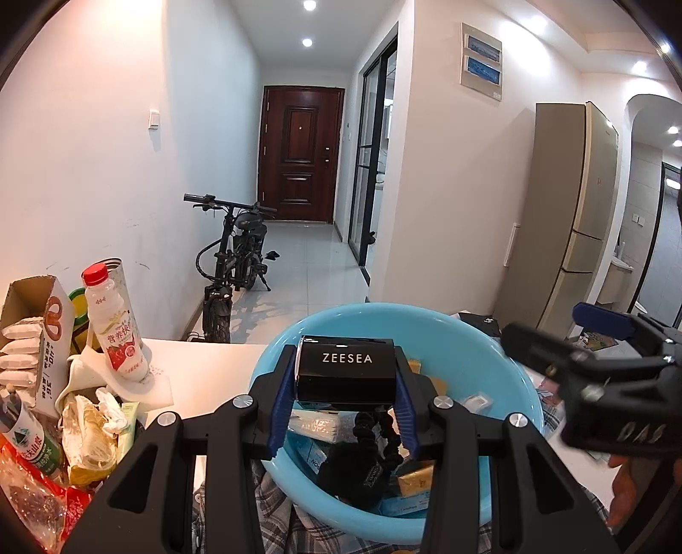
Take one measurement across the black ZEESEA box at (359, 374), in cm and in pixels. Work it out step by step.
Physical size ~ 3.9 cm
Edge pixels: (295, 372), (395, 376)
Apparent size = sqrt((395 - 295)**2 + (376 - 372)**2) = 100 px
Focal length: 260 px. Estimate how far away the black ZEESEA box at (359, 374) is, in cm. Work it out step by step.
Depth = focal length * physical size / apparent size = 260 * 3.9 / 100 = 10.1 cm
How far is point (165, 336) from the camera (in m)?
1.146
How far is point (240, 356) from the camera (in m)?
0.407
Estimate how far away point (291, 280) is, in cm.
228.2
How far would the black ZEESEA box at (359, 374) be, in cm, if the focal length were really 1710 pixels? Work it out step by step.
Depth = focal length * physical size / apparent size = 1710 * 3.9 / 100 = 66.7 cm
